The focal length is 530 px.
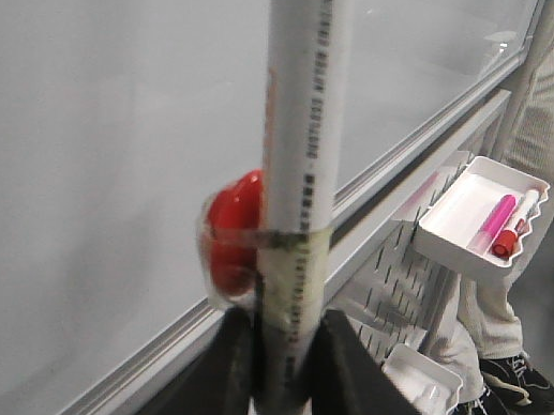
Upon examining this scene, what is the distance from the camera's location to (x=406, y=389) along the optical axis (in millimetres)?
610

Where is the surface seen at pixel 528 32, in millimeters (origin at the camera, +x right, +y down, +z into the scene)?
(281, -195, 586)

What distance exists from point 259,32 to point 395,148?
0.183 metres

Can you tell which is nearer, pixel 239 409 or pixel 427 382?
pixel 239 409

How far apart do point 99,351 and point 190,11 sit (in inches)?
3.75

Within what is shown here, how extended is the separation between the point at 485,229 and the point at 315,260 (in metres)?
0.463

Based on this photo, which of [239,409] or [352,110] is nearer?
[239,409]

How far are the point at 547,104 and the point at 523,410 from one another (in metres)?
0.742

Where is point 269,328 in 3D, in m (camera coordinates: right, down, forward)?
(-0.002, 0.025, 0.111)

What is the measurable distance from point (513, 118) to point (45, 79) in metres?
0.635

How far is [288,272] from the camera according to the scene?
105 millimetres

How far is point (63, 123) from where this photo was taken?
0.369 feet

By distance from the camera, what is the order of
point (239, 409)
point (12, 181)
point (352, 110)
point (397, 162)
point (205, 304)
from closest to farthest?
point (239, 409) → point (12, 181) → point (205, 304) → point (352, 110) → point (397, 162)

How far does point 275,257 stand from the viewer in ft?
0.343

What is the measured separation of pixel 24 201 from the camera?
0.366 feet

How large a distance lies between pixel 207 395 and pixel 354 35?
172 mm

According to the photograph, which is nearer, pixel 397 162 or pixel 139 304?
pixel 139 304

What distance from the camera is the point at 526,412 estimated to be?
1.183 meters

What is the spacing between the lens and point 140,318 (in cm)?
16.1

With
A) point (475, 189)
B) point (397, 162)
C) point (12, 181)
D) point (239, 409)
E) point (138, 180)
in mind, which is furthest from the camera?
point (475, 189)

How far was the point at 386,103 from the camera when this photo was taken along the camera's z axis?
0.279 metres

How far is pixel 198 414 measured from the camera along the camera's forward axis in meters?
0.074

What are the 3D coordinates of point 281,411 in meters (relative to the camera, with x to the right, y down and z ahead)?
(0.001, 0.045, 0.117)
